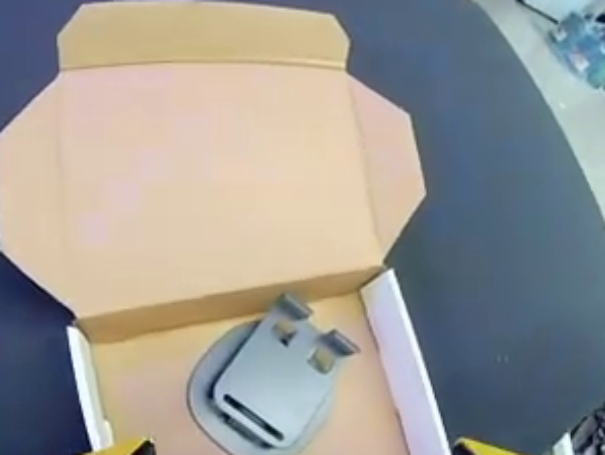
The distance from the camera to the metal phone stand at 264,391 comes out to 227mm.
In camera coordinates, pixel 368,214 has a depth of 273mm.
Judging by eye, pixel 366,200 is 274mm from the camera.
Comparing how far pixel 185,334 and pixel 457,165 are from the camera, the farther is pixel 457,165.
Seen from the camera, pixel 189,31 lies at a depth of 231mm.
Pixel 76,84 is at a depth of 208mm.
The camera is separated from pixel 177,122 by 231mm.
